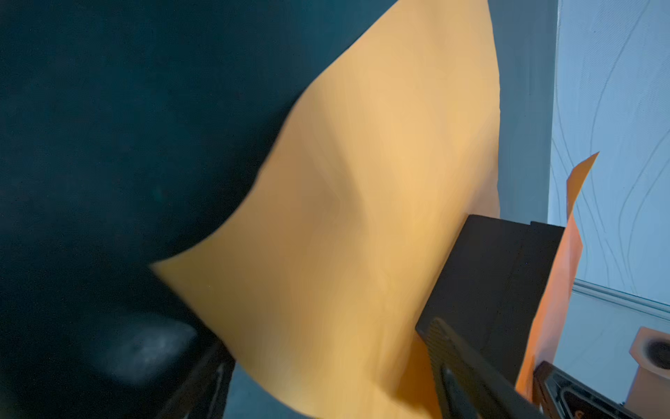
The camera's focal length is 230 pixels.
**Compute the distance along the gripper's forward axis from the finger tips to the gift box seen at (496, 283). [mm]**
85 millimeters.

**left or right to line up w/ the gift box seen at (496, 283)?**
Right.

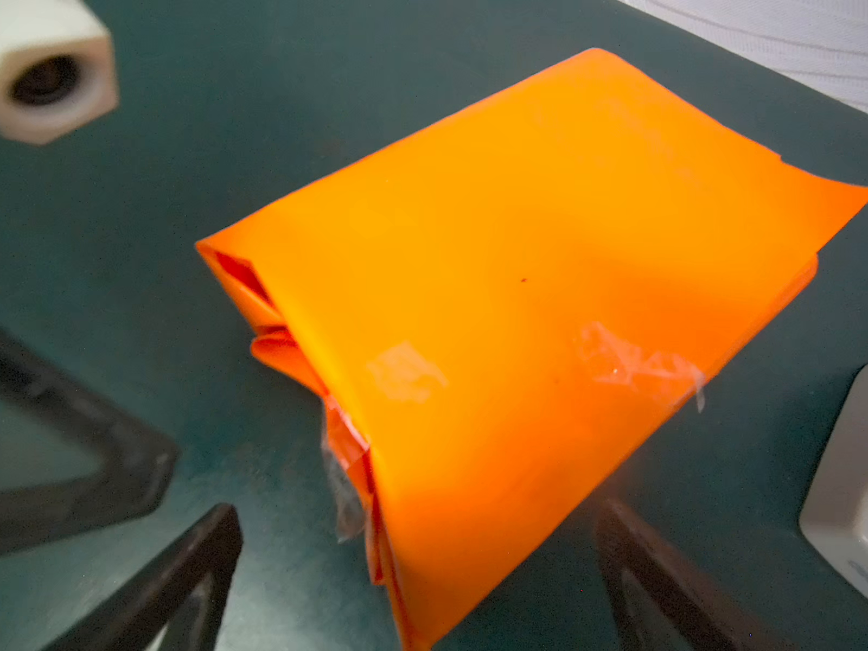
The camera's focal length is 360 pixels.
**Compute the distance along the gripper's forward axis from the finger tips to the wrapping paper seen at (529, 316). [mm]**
58 millimeters.

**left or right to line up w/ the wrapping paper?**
Right.

